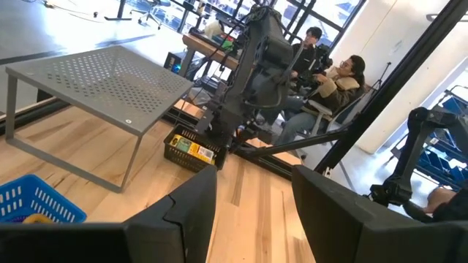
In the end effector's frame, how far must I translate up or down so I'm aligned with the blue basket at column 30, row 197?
down: 155 mm
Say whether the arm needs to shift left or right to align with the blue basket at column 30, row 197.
left
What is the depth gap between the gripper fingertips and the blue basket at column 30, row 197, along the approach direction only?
200 mm
